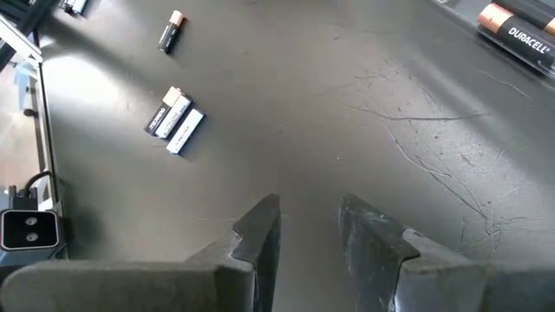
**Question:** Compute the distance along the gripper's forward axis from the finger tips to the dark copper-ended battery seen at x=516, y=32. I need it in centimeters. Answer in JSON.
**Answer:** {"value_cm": 5.7}

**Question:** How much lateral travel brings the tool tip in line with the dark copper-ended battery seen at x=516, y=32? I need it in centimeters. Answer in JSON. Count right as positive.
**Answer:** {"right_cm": 10.8}

